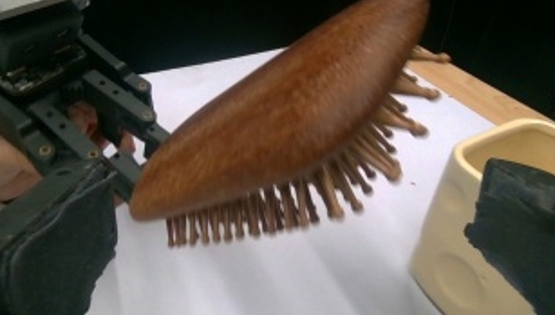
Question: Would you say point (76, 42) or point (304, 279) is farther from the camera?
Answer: point (304, 279)

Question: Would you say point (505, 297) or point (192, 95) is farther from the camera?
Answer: point (192, 95)

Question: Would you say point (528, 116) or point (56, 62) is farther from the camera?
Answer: point (528, 116)

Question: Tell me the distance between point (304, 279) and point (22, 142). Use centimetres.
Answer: approximately 19.5 cm

